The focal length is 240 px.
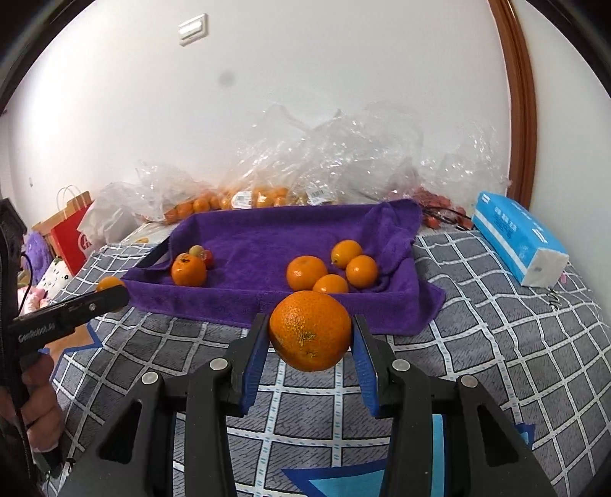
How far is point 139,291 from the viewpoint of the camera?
0.213m

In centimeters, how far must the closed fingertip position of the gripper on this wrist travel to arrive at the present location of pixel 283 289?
11.7

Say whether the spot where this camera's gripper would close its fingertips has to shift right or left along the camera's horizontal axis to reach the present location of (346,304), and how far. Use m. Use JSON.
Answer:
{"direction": "right", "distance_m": 0.027}

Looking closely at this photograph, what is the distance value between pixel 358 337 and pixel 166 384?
82 mm

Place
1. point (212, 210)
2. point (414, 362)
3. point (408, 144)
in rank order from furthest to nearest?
point (212, 210) → point (408, 144) → point (414, 362)

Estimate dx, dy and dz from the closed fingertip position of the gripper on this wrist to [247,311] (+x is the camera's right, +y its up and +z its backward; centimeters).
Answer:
(-5.5, -0.7, -6.6)

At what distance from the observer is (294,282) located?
8.90 inches

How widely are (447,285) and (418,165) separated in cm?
31.3

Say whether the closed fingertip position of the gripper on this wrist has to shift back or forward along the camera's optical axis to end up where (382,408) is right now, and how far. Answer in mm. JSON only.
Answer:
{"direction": "back", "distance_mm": 67}

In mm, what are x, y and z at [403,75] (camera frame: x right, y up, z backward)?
(199, 395, -358)

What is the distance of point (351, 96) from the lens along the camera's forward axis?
15.98 inches

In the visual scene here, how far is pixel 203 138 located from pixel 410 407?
2.080 feet

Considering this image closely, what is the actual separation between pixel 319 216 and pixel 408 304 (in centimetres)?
22.1

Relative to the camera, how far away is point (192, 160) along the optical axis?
526mm

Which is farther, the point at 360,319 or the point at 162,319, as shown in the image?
the point at 162,319

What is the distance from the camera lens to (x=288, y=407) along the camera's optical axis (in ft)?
0.451

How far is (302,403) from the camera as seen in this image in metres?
0.139

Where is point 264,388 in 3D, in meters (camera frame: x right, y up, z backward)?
(-0.033, -0.093, -0.152)

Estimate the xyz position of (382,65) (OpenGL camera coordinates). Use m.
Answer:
(0.153, 0.413, -0.355)

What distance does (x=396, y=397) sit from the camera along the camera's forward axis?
0.064 metres

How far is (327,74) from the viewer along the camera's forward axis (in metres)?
0.386

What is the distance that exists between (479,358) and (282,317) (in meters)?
0.154

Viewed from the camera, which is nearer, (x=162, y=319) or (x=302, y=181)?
(x=162, y=319)

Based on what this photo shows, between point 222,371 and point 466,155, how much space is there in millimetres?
507

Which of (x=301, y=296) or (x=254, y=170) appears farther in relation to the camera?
(x=254, y=170)

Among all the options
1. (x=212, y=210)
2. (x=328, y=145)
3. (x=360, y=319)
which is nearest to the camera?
(x=360, y=319)

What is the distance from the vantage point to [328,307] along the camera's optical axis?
0.354 ft
